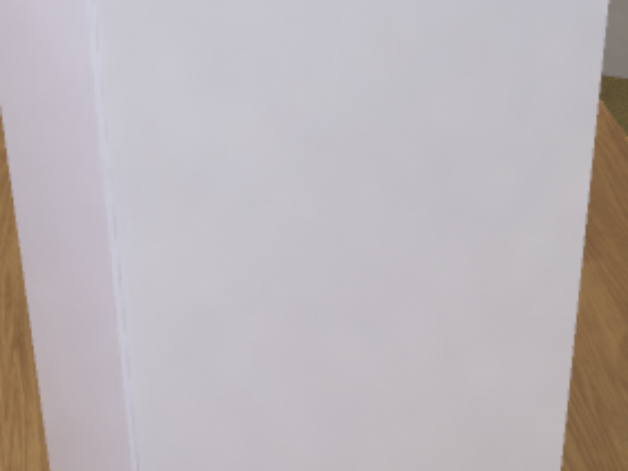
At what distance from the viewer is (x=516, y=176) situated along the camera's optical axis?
0.836 m

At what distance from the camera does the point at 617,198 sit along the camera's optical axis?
137.4 centimetres

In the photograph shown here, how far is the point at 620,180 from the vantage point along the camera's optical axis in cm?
140.1

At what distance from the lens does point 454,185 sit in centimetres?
81.9

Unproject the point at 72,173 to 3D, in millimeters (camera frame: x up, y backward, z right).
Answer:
(31, -774, -121)

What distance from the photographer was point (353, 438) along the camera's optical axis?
0.875 m

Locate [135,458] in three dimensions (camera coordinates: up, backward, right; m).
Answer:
(-0.118, -0.814, -0.095)

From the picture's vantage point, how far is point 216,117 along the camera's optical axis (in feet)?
2.402

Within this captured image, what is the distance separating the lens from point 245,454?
2.768ft

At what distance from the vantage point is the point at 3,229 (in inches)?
52.71

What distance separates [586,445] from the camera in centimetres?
108.2

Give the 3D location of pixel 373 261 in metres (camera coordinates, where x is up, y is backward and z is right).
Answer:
(-0.014, -0.819, 0.032)

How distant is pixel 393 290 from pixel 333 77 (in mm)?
140
